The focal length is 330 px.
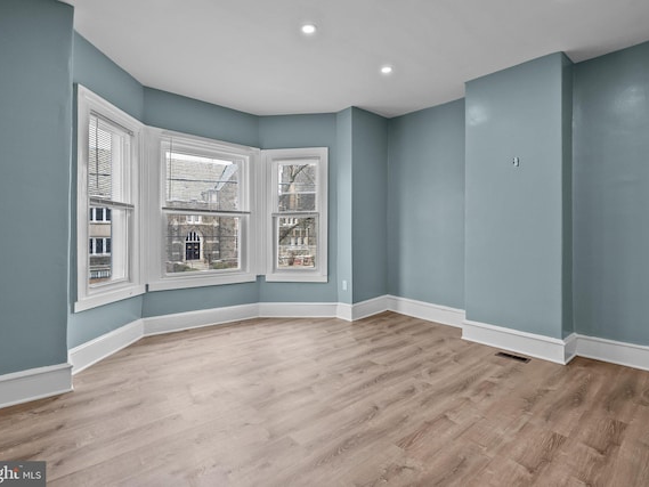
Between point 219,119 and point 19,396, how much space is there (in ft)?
11.4

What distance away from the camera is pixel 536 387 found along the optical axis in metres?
2.60

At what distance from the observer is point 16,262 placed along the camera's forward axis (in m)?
2.39

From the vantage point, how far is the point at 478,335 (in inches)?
144

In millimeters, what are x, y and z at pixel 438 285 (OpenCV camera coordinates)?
(1570, 579, 4567)

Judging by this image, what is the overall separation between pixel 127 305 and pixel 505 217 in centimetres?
414

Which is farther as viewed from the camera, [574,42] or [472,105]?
[472,105]

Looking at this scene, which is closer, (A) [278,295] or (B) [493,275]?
(B) [493,275]

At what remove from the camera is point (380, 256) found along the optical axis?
198 inches

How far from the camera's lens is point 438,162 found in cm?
456

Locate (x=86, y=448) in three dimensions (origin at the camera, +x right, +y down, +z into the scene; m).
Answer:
(-1.33, 1.14, 1.90)

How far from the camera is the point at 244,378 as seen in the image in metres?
2.81

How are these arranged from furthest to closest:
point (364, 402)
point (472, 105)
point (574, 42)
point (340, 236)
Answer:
point (340, 236), point (472, 105), point (574, 42), point (364, 402)

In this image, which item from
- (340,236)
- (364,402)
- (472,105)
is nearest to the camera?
(364,402)

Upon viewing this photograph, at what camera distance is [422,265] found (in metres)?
4.75

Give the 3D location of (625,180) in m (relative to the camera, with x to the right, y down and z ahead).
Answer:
(2.77, -0.58, 3.02)

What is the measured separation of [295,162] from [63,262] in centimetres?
301

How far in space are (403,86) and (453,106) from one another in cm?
90

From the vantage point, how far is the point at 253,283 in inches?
187

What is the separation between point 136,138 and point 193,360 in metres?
2.48

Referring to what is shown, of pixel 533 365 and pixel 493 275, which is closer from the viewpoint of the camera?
pixel 533 365

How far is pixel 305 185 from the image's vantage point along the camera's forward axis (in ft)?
15.9

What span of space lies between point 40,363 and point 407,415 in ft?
8.64
